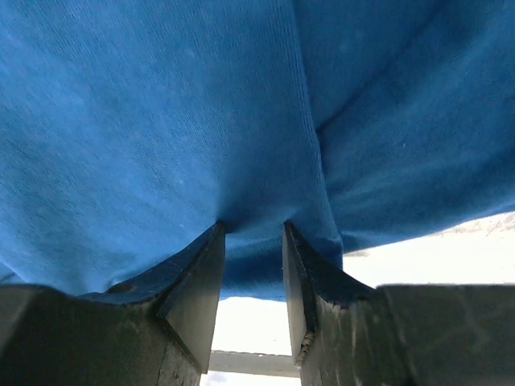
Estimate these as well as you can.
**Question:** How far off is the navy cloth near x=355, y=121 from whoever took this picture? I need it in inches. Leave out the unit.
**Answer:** 3.8

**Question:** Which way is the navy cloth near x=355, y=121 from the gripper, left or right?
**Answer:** right

